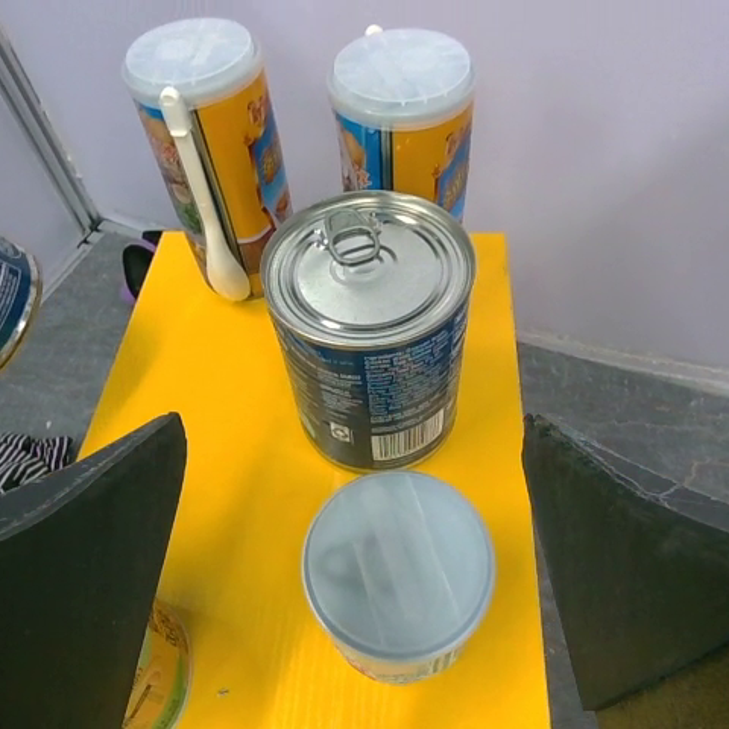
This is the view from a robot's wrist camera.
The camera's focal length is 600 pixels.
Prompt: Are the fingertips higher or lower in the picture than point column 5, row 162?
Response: lower

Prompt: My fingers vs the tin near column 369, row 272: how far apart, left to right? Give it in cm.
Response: right: 0.7

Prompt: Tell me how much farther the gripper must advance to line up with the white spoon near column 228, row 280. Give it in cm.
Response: 17.7

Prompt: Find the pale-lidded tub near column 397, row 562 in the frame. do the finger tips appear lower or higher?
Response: higher

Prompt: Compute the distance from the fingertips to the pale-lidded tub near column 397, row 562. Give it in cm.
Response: 8.0

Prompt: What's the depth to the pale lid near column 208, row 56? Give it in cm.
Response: 27.2

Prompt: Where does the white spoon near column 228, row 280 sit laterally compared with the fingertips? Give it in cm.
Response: left: 7.3

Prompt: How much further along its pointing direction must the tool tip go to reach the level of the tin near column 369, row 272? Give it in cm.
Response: 10.0

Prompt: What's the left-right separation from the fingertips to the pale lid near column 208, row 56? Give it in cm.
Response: left: 6.7

